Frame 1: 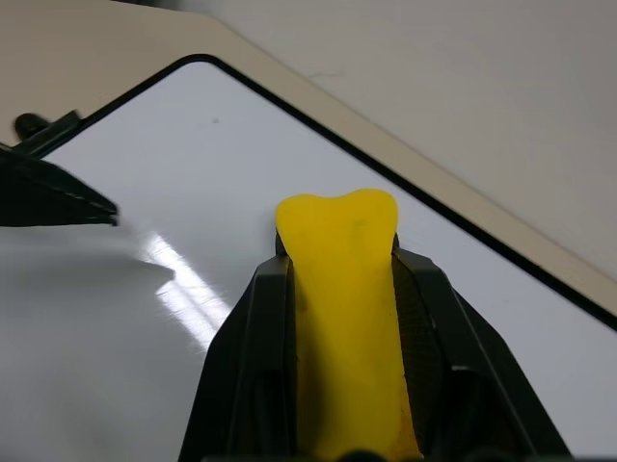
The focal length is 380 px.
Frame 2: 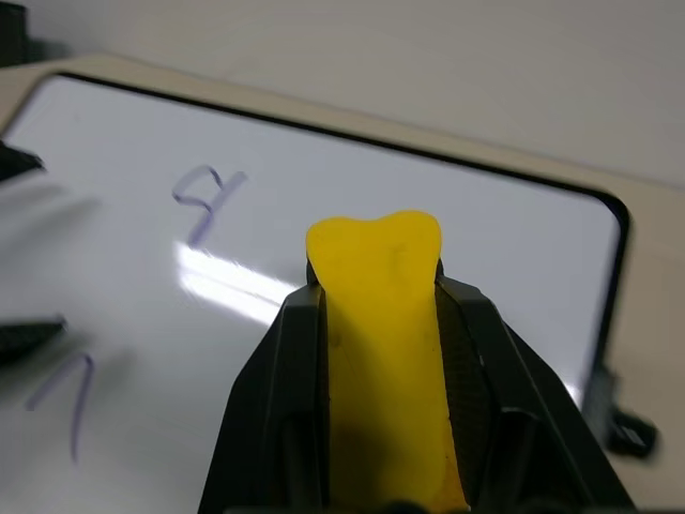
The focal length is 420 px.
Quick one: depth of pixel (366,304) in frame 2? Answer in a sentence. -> Looking through the camera, pixel (366,304) in frame 2 is about 96 millimetres away.
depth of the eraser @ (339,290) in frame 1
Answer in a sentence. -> Seen from the camera, the eraser @ (339,290) in frame 1 lies at a depth of 95 millimetres.
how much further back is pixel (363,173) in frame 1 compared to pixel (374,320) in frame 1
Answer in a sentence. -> Taking pixel (374,320) in frame 1 as the reference, pixel (363,173) in frame 1 is farther away by 45 millimetres.
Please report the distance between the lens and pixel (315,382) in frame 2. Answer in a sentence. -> The image puts pixel (315,382) in frame 2 at a depth of 65 millimetres.
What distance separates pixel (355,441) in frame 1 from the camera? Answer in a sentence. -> The distance between the lens and pixel (355,441) in frame 1 is 83 millimetres.
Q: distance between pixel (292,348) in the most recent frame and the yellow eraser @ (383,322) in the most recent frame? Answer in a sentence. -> From pixel (292,348) in the most recent frame to the yellow eraser @ (383,322) in the most recent frame it is 29 millimetres.
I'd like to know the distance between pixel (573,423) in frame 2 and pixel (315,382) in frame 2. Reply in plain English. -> Straight-line distance, pixel (573,423) in frame 2 to pixel (315,382) in frame 2: 39 millimetres.
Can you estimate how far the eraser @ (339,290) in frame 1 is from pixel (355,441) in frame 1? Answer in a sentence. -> In the real scene, pixel (355,441) in frame 1 and the eraser @ (339,290) in frame 1 are separated by 34 millimetres, point to point.
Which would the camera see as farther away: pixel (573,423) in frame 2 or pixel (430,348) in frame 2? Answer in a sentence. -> In terms of distance to the camera, between pixel (573,423) in frame 2 and pixel (430,348) in frame 2 the larger belongs to pixel (430,348) in frame 2.
